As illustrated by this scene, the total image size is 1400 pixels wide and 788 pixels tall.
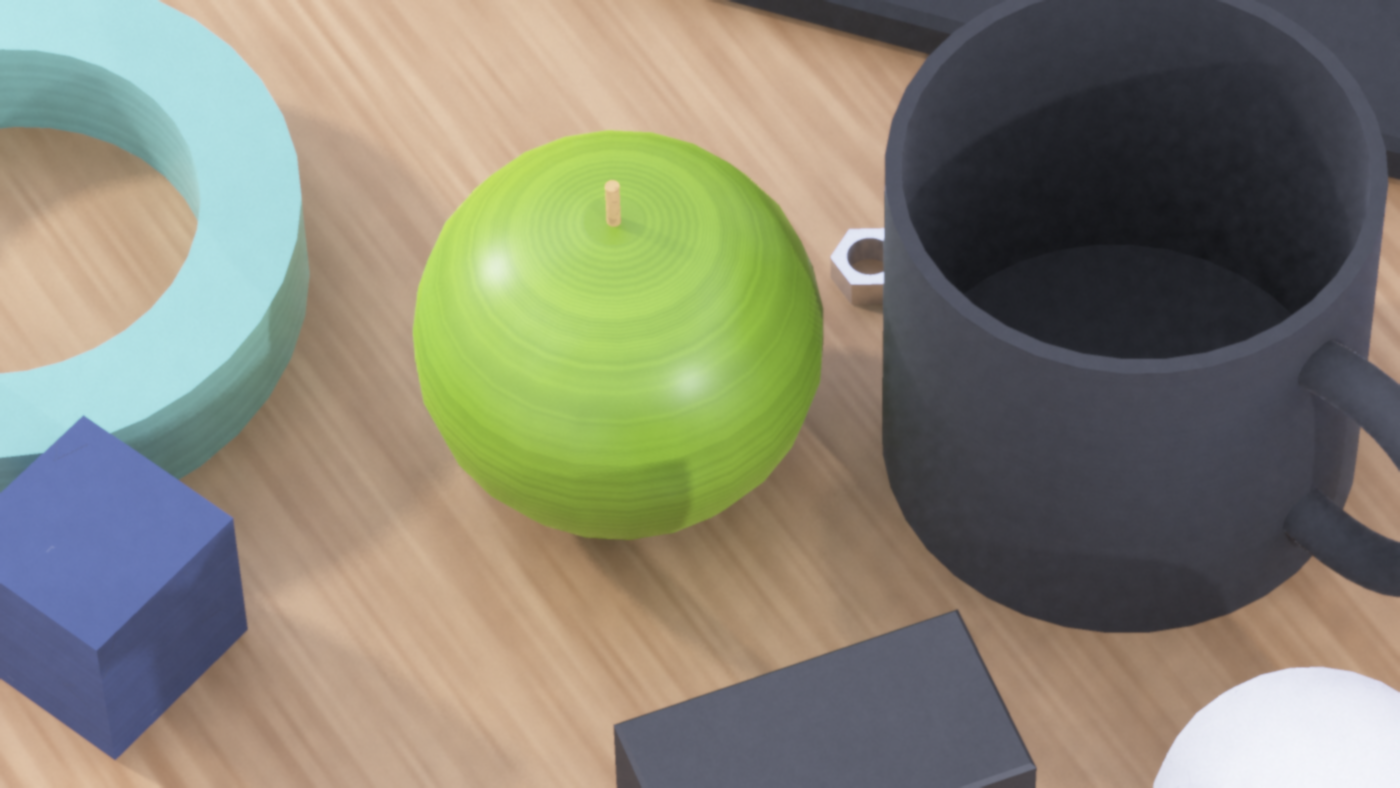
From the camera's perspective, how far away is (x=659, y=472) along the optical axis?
1.15 m

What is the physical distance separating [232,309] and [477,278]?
63 mm

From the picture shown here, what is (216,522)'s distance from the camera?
114.7cm

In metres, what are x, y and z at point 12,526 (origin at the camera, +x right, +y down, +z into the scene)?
(-0.122, 0.023, 1.147)

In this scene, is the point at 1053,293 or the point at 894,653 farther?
the point at 1053,293

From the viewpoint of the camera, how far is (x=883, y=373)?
117.6 centimetres

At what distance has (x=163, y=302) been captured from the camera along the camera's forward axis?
1190 millimetres

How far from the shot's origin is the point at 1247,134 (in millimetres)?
1180

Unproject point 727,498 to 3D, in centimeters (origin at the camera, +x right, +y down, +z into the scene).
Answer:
(0.5, 1.9, 116.0)

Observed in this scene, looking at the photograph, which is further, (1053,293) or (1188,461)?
(1053,293)

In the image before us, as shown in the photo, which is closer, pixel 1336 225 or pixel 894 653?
pixel 894 653

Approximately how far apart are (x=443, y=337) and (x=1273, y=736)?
0.17 m

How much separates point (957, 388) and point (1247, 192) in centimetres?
8.9

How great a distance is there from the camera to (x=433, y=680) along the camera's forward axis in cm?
117.0

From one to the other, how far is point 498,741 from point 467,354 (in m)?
0.07

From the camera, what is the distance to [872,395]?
120.5 cm

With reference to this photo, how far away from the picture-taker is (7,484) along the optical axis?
1178mm
